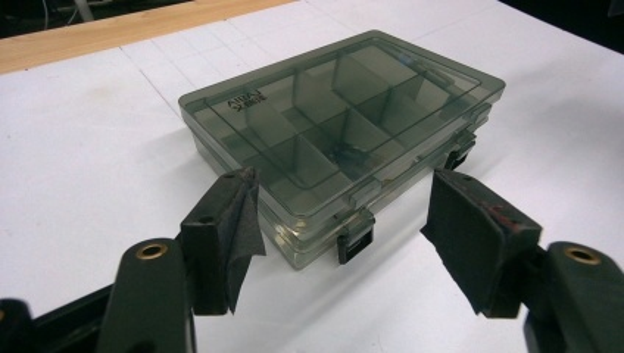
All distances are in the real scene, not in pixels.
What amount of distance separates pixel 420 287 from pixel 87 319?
17.9 cm

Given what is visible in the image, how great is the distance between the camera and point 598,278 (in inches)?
2.28

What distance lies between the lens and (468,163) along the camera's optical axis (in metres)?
0.270

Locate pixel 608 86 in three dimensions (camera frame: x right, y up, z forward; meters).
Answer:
(0.352, 0.108, 0.378)

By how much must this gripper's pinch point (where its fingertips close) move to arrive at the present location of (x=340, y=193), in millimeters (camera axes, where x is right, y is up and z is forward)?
(4, -1, 47)

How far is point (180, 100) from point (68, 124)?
111 millimetres

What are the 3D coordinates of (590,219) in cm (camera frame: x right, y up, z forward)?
(21.5, -3.3, 24.5)

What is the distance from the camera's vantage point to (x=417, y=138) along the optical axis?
0.630 feet

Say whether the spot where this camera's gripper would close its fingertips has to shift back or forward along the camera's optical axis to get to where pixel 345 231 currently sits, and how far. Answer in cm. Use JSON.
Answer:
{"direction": "forward", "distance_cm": 6.7}

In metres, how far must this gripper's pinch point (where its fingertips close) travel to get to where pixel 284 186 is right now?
0.052

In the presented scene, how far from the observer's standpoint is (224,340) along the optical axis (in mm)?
166

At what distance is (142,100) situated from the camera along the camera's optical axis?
27.6 cm

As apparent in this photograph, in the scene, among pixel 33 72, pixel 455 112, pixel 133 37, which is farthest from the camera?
pixel 133 37

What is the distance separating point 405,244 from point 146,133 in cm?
21.3

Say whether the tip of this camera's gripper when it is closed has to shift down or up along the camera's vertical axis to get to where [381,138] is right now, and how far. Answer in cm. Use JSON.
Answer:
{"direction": "up", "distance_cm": 3.3}

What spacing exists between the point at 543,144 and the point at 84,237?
1.232ft

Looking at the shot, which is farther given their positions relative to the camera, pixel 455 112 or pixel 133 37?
pixel 133 37

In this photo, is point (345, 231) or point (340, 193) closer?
point (340, 193)

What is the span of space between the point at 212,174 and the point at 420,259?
0.156m

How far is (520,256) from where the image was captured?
7.0 centimetres

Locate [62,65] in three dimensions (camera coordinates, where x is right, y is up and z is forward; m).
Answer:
(-0.232, 0.103, 0.294)

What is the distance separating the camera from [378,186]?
174 millimetres

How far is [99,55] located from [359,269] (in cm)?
31.6

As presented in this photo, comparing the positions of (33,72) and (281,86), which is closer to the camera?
(281,86)

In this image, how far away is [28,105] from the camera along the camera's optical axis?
257 millimetres

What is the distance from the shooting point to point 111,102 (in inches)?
10.65

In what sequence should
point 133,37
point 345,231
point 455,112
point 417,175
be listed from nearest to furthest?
point 345,231, point 455,112, point 417,175, point 133,37
